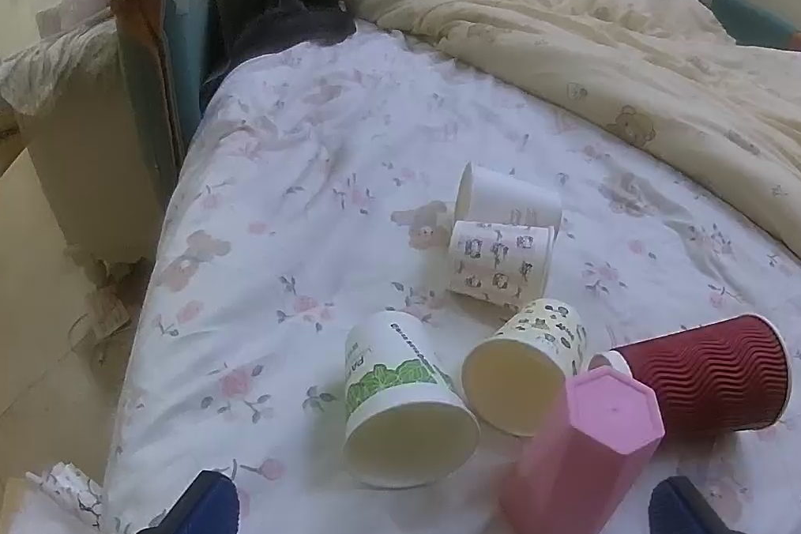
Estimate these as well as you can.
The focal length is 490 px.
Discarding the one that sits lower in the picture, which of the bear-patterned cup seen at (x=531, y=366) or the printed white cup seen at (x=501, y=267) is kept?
The printed white cup.
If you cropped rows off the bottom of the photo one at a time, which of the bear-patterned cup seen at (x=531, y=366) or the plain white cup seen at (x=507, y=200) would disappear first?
The bear-patterned cup.
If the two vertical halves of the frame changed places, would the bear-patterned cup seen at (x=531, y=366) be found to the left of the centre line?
Yes.
